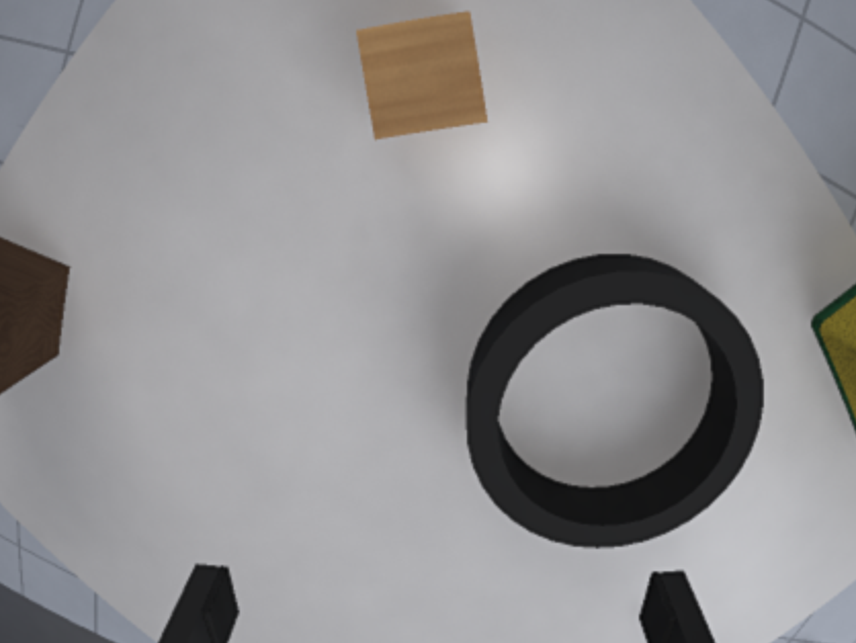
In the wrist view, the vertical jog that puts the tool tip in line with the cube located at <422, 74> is 107 millimeters up.
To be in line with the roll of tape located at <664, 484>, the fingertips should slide 78 millimeters right.
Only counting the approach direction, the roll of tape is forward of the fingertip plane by 76 millimeters.
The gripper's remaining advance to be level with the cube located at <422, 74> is 64 millimeters.
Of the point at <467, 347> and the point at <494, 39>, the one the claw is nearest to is the point at <467, 347>.
